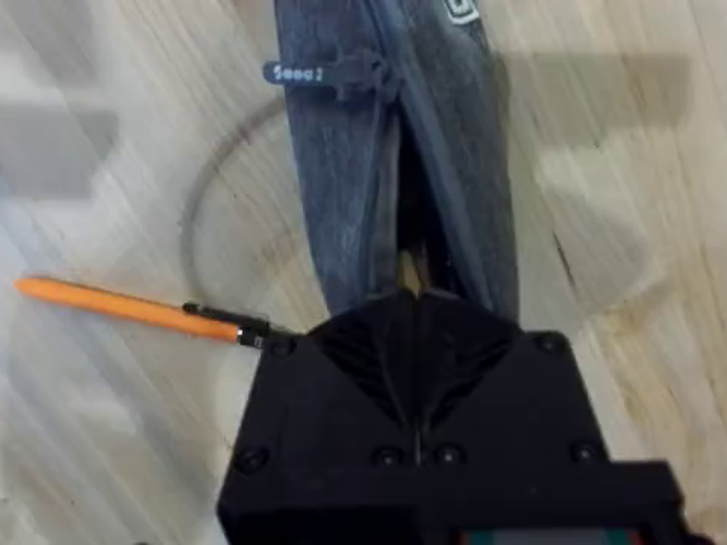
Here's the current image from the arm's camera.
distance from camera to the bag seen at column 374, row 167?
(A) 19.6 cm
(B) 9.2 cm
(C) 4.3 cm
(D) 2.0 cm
(A) 19.6 cm
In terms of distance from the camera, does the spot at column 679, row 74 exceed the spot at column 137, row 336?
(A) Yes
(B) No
(B) No
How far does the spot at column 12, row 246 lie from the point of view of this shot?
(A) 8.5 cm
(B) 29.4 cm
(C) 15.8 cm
(B) 29.4 cm
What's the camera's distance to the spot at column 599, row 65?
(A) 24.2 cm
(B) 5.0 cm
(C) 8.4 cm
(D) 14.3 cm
(A) 24.2 cm
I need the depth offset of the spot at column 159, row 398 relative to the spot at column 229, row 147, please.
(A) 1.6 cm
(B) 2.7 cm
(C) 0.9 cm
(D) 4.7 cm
(D) 4.7 cm
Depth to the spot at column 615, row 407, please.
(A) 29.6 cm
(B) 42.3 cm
(A) 29.6 cm
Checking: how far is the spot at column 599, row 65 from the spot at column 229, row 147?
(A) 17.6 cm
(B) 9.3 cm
(A) 17.6 cm
